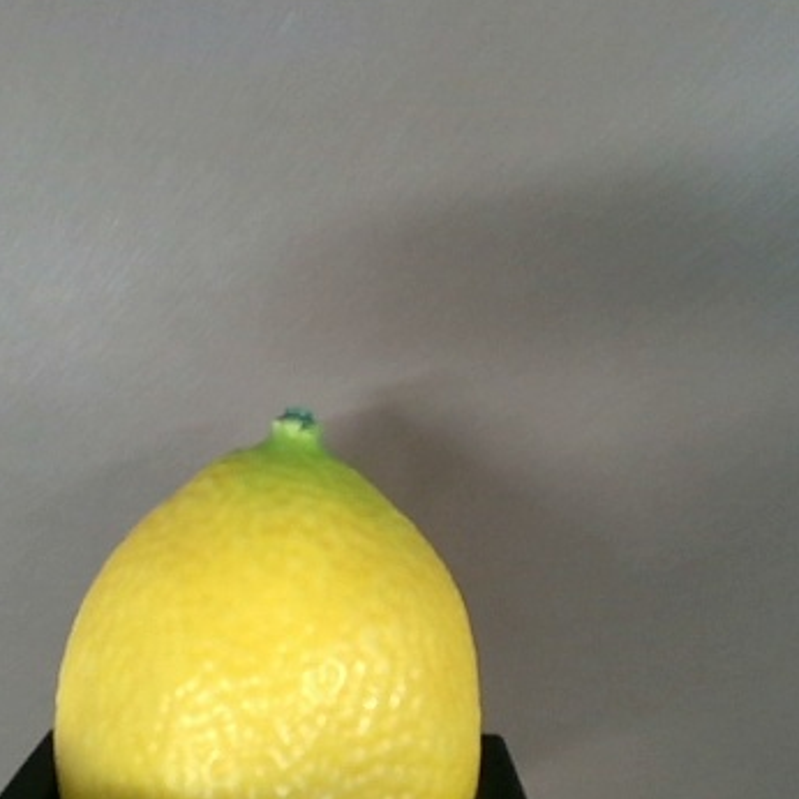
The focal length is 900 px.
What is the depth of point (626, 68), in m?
0.16
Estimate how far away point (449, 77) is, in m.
0.16
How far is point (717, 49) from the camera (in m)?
0.16
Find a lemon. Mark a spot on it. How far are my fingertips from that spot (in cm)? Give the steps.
Where the fingertips would meet: pixel (274, 798), depth ≈ 16.4 cm
Lemon: pixel (269, 721), depth ≈ 11.3 cm
Forward = object depth - fingertip depth = 11.3 - 16.4 = -5.1 cm
Right of the fingertips ≈ 0.3 cm
Down from the fingertips ≈ -2.9 cm
Straight-line distance = √(forward² + right² + down²) = √((-5.1)² + 0.3² + (-2.9)²) = 5.9 cm
